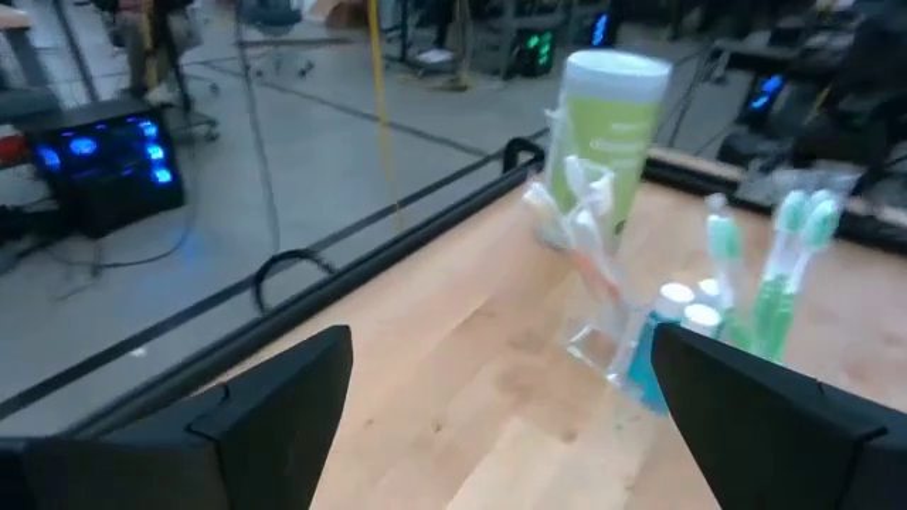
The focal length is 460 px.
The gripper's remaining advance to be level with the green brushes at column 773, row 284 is 8.0 inches.
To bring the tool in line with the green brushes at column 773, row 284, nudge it right.
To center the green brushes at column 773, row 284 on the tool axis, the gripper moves 8.4 inches to the right and 2.8 inches down.
